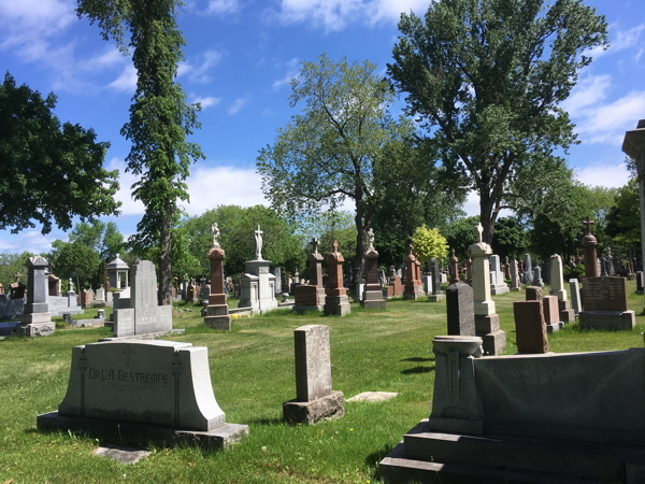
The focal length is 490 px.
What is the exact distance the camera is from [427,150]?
3084 cm

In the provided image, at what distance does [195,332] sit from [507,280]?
36.0m

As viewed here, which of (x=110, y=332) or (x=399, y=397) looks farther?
(x=110, y=332)

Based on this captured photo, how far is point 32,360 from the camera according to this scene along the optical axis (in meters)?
11.9

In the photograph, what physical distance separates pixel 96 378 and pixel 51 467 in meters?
1.15

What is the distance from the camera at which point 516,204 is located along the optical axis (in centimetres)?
3438

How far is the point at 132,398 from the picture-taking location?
17.4ft

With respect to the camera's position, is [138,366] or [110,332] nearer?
[138,366]

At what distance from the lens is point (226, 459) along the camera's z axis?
4500mm

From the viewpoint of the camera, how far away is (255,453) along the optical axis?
461cm

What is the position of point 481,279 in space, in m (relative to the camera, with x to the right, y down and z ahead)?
(3.91, 0.91, 12.00)

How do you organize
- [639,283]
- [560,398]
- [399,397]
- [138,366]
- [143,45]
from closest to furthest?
1. [560,398]
2. [138,366]
3. [399,397]
4. [143,45]
5. [639,283]

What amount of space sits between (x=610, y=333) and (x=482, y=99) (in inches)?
849

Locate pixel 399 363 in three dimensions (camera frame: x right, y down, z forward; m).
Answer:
(1.52, 2.39, 9.62)

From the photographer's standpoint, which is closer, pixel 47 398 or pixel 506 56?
pixel 47 398

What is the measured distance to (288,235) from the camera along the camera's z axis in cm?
5497

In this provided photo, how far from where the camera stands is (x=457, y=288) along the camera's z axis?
26.1ft

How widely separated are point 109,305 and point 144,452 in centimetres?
3546

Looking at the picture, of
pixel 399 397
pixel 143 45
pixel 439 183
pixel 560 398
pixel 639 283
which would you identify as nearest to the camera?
pixel 560 398

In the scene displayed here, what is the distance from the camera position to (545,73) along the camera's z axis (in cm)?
2880

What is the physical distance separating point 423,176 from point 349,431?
1185 inches

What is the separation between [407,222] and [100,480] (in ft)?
108

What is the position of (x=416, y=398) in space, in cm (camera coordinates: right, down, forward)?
(128, 213, 664)
